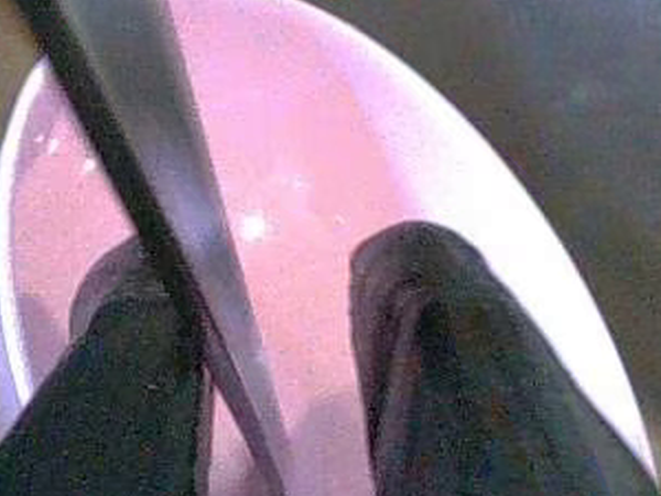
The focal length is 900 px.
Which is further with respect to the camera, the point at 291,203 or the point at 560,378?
the point at 291,203

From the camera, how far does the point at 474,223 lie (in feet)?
0.697

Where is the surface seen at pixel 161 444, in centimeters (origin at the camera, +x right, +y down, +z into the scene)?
(-1.2, 1.4, 6.4)

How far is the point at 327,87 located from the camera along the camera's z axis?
0.679ft

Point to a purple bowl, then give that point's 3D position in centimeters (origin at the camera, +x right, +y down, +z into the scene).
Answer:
(430, 177), at (2.3, -1.7, 21.3)

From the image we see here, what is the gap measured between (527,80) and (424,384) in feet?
0.839

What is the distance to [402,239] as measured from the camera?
9.0 cm

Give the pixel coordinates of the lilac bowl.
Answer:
[342, 234]

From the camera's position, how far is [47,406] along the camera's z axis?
0.211ft

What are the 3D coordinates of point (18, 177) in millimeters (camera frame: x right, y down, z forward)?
(-51, -12, 138)

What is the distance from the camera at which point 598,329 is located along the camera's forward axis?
0.212m

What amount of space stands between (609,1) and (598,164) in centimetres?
5.5

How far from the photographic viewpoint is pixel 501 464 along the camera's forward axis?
6.4 cm

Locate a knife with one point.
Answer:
(82, 36)

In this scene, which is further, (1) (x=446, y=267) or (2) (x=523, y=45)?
(2) (x=523, y=45)

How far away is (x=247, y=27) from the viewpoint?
19.0 cm

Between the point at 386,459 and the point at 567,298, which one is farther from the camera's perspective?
the point at 567,298

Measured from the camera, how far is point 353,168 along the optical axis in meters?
0.211

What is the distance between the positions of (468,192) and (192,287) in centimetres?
14.5
